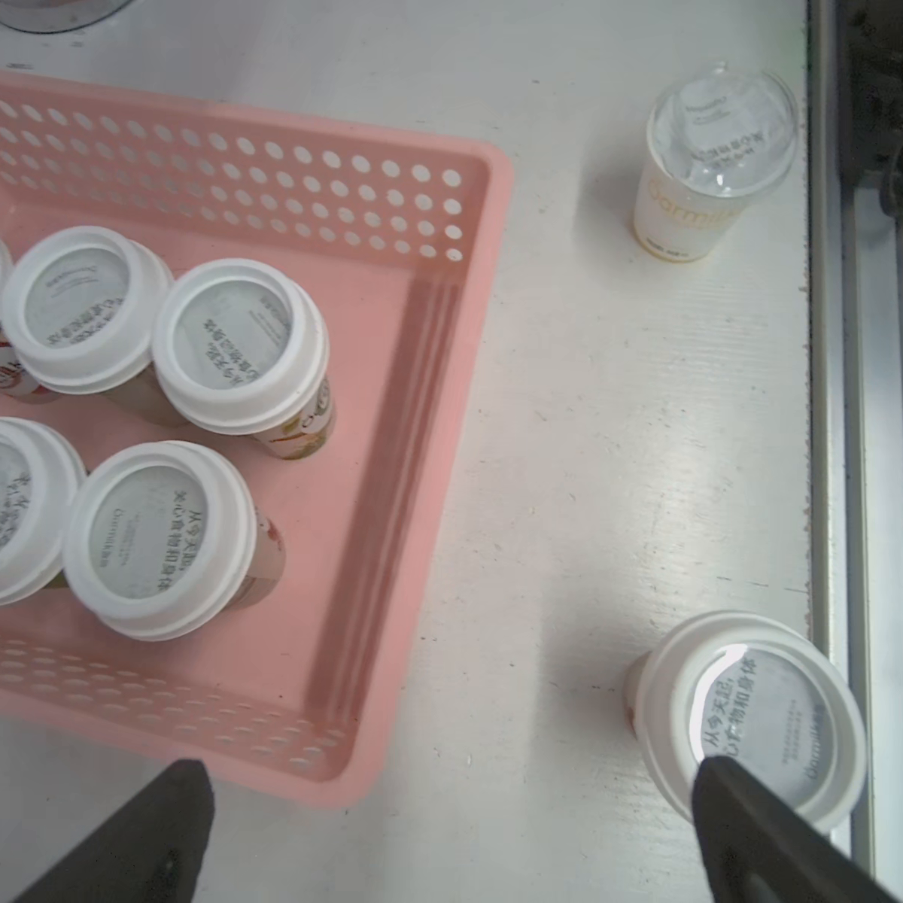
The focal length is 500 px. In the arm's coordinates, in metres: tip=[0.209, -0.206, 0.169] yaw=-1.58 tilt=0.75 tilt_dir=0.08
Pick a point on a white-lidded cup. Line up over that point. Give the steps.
White-lidded cup: pixel (749, 720)
Spot straight below the gripper: (454, 687)
Error right in the image ≈ 0.104 m
Error up in the image ≈ -0.004 m
Image right, in the arm's axes = (cos(yaw), sin(yaw)) = (cos(-1.58), sin(-1.58)) = (-0.009, -1.000)
Image up, in the arm's axes = (-sin(yaw), cos(yaw)) = (1.000, -0.009)
Move = error right · image right + error up · image up = 0.104 · (-0.009, -1.000) + (-0.004) · (1.000, -0.009) = (-0.005, -0.104) m
New position = tip + move = (0.209, -0.206) + (-0.005, -0.104) = (0.204, -0.310) m
Length of the move = √((-0.005)² + (-0.104)²) = 0.104 m
Lined up before moving (within 0.02 m)? 0.104 ≥ 0.02, so no
